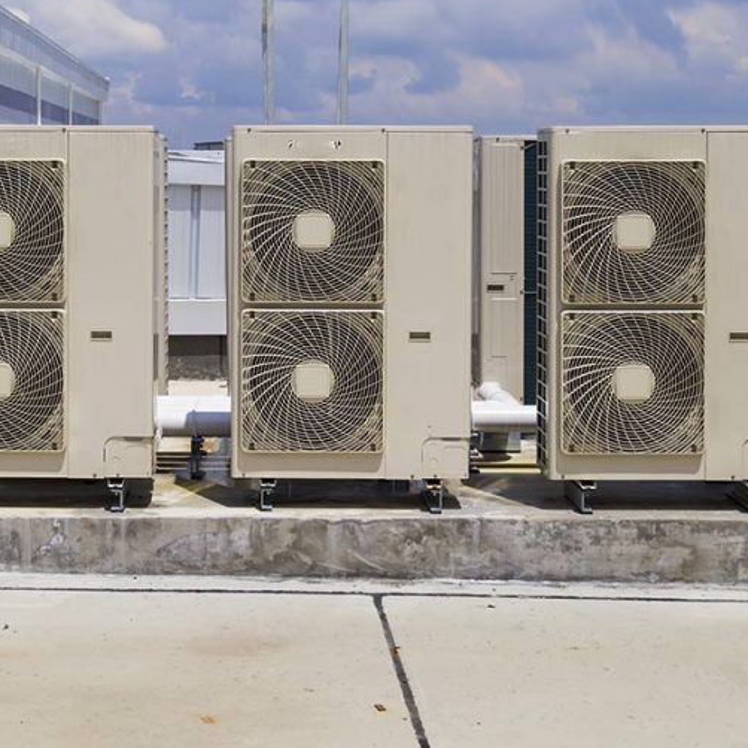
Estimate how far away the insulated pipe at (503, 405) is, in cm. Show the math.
Endpoints: (471, 407), (536, 407)
Physical size ≈ 38.2 cm
Size in the image = 536 − 471 = 65 px
Focal length ≈ 1300 px
Depth = focal length × physical size ÷ size in the image = 1300 × 38.2 ÷ 65 = 764.0 cm
